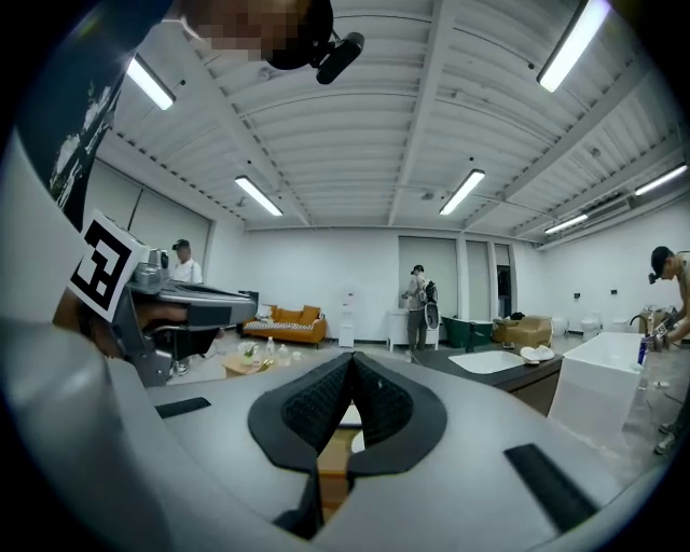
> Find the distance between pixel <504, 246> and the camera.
About 351.7cm.
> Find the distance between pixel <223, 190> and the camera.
About 237.5cm.
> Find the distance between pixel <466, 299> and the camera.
About 331.2cm.
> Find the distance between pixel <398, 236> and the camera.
About 367.5cm.
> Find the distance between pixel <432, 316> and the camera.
About 274.5cm.
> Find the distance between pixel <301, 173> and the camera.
About 215.8cm.
